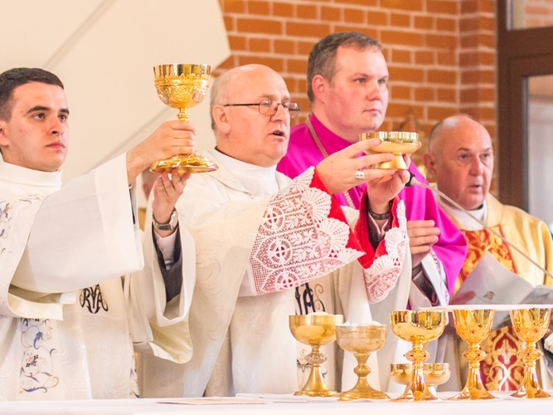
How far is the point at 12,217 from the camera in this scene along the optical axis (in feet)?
22.3

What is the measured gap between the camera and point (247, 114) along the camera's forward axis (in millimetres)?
7685

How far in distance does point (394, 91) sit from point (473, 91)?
72 centimetres

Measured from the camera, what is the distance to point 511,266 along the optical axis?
1008 cm

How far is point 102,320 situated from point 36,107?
729 mm

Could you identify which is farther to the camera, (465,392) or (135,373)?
(135,373)

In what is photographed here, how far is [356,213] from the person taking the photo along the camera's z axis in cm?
775

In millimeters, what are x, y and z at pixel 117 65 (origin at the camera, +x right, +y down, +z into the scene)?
(-768, -686, 11139)

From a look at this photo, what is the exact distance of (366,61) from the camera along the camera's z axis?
343 inches

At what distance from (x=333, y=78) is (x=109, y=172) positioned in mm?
2386

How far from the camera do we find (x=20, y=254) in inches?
262

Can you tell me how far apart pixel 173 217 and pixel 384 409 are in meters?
1.93

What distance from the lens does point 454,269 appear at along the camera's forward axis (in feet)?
29.6

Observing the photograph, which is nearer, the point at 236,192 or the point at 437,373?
the point at 437,373

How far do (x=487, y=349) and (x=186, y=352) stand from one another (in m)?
2.71

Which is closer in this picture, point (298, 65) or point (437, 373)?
point (437, 373)

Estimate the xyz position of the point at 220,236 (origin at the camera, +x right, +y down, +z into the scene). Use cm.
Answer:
(-18, 9, 722)

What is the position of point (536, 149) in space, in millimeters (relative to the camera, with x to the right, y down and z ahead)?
(1634, -362, 14493)

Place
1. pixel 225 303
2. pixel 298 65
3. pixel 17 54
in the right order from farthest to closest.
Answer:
pixel 298 65
pixel 17 54
pixel 225 303

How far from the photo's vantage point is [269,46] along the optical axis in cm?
1308

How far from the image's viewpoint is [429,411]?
5190 mm

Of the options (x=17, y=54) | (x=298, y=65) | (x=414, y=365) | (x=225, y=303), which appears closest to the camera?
(x=414, y=365)

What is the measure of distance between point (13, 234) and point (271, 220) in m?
0.79
